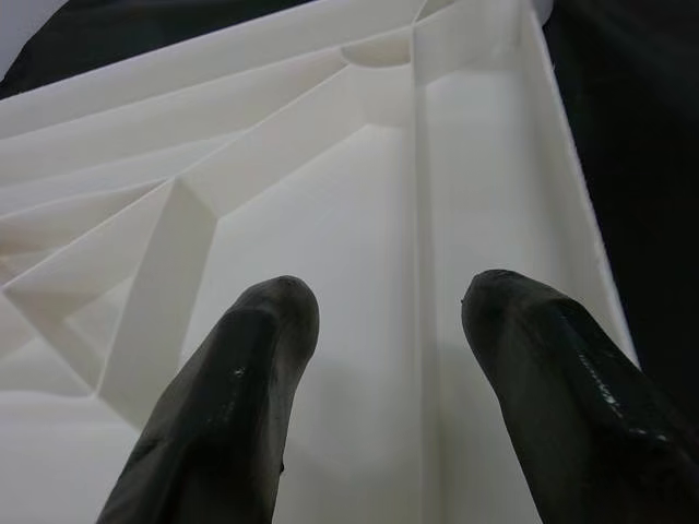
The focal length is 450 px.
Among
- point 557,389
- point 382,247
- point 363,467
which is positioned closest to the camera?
point 557,389

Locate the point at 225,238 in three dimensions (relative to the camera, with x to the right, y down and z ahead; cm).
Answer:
(-5.4, -1.0, 18.8)

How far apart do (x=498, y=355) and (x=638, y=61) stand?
0.564ft

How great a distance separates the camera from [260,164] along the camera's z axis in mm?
192

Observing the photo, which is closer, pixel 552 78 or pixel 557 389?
pixel 557 389

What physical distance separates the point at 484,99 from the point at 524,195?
0.057 meters

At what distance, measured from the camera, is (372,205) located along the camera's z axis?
174 mm

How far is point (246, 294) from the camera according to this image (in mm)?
89

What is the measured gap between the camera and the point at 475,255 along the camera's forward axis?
14.6cm

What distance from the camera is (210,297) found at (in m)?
0.171

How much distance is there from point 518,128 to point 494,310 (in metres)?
0.117

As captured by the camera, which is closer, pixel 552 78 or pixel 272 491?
pixel 272 491

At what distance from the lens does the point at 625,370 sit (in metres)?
0.061

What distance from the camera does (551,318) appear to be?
0.229 feet

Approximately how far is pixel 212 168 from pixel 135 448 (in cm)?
14.2

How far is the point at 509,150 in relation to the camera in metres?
0.171

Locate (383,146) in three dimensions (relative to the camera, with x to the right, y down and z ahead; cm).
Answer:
(1.3, -4.9, 19.0)

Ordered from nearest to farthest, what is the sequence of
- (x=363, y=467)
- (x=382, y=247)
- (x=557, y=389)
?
(x=557, y=389) → (x=363, y=467) → (x=382, y=247)

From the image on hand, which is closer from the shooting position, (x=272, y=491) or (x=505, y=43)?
(x=272, y=491)

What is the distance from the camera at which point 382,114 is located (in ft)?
0.642

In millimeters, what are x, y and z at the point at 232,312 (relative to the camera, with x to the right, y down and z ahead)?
(-21, 9, 77)

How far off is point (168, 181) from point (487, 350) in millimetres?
142

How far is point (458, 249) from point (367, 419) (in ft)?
0.215
